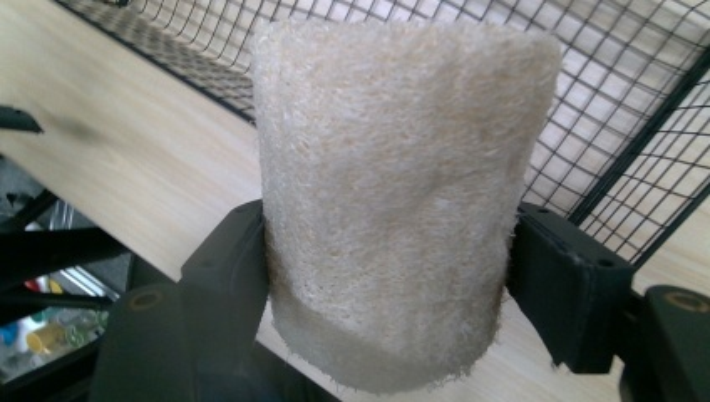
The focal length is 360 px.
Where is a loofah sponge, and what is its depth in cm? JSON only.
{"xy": [402, 104], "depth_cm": 5.9}
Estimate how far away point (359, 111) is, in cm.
6.0
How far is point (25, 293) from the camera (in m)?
1.218
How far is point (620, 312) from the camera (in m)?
0.068
